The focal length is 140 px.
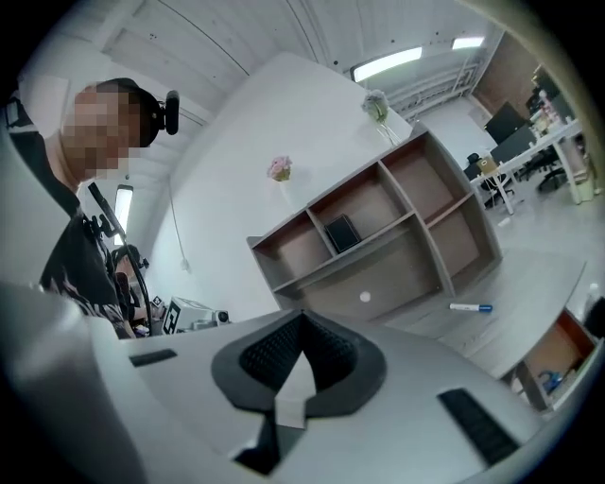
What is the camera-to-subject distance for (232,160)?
86.0 cm

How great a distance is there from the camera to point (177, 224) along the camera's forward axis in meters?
1.218

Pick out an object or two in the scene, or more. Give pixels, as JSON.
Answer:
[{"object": "marker", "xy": [470, 307]}]

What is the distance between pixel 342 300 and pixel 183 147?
2120mm

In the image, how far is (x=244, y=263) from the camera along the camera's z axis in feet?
2.719

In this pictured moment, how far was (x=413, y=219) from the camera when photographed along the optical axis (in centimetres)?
40.3

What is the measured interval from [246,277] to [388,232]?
79.0 centimetres

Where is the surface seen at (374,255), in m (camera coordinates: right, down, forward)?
(0.287, 0.053, 0.536)

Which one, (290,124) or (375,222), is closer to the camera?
(375,222)

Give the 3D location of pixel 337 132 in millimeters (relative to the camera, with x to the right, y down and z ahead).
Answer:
(165, -531, 584)

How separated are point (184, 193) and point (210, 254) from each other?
2.547 ft

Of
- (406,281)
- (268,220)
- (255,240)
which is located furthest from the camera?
(268,220)

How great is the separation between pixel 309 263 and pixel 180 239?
1397 mm

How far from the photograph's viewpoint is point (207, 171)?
0.983 meters

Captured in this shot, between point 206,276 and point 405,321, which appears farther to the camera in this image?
point 206,276

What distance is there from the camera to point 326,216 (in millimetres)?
600

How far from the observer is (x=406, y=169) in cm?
46.6

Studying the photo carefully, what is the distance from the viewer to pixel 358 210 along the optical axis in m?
0.549
